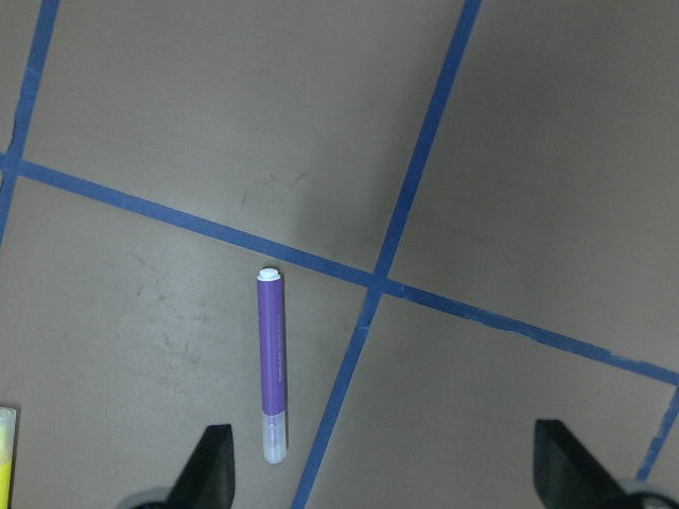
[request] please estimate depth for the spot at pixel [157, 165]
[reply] ~31.0 centimetres
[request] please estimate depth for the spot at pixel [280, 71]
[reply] ~30.5 centimetres
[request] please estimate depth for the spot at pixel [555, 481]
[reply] ~13.0 centimetres
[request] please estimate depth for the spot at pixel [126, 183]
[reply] ~31.1 centimetres
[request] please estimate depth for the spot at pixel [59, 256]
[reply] ~31.6 centimetres
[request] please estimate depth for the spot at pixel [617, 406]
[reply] ~35.8 centimetres
